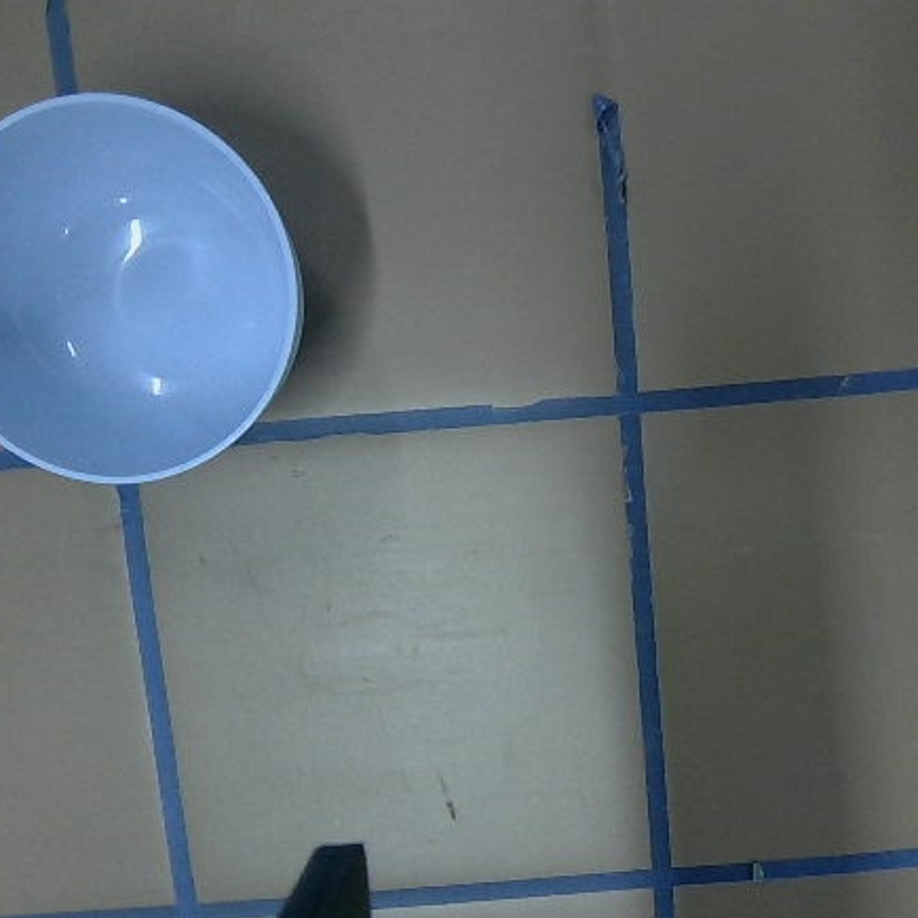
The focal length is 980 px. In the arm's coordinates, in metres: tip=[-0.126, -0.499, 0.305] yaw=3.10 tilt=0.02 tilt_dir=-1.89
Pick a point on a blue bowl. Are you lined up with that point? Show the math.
Blue bowl: pixel (115, 292)
Where the gripper would land: (612, 566)
Error right in the image ~ -0.223 m
Error up in the image ~ 0.133 m
Image right, in the arm's axes = (cos(yaw), sin(yaw)) = (cos(3.10), sin(3.10)) = (-0.999, 0.042)
Image up, in the arm's axes = (-sin(yaw), cos(yaw)) = (-0.042, -0.999)
Move = error right * image right + error up * image up = -0.223 * (-0.999, 0.042) + 0.133 * (-0.042, -0.999) = (0.217, -0.142) m
Goal = tip + move = (-0.126, -0.499) + (0.217, -0.142) = (0.091, -0.641) m
Distance to move = sqrt(0.217**2 + (-0.142)**2) = 0.259 m
Lined up (within 0.02 m)? 0.259 >= 0.02, so no
